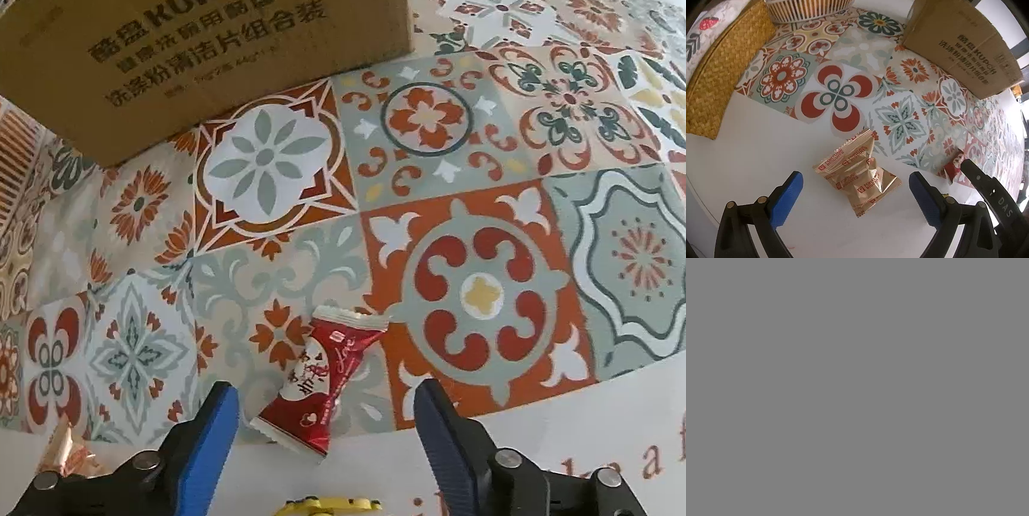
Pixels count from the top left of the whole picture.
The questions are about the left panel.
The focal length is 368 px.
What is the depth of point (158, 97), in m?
0.181
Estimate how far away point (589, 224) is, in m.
0.141
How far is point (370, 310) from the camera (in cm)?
16.0
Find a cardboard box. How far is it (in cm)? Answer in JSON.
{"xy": [213, 1], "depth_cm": 12.9}
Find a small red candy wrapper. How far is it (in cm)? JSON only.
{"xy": [320, 380], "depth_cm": 13.9}
